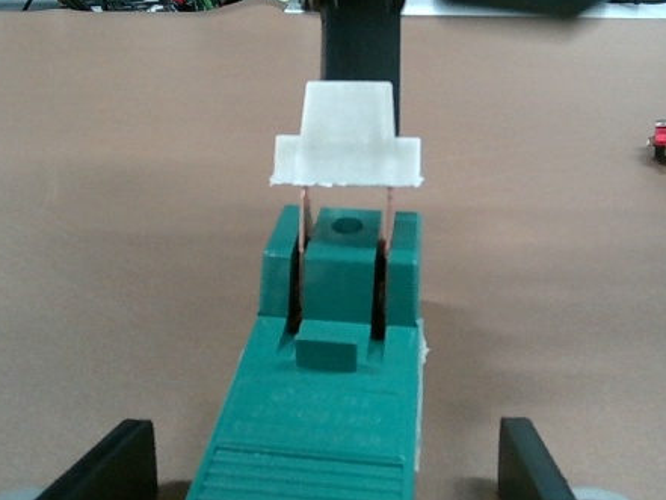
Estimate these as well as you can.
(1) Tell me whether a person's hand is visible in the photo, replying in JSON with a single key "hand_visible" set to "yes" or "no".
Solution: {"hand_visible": "no"}
(2) Looking at this photo, would you say point (x=462, y=118) is nearer to the camera than point (x=145, y=410)? Format: JSON
Solution: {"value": false}
(3) What depth does the camera see point (x=548, y=340) at? Give it in centimeters. Format: JSON
Solution: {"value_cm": 19.3}
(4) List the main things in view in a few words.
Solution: Green device, white top piece, copper-coloured blades, black gripper fingers, small red object, brown surface
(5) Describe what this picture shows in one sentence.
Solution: A green plastic device with a white top piece held up on two thin copper-coloured blades stands over a brown surface, with dark gripper fingers at the bottom corners.
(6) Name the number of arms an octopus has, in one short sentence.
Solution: An octopus has eight arms.
(7) Report the depth value at the dark green load switch at (x=328, y=450). Give it in centimeters. Format: JSON
Solution: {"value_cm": 12.1}
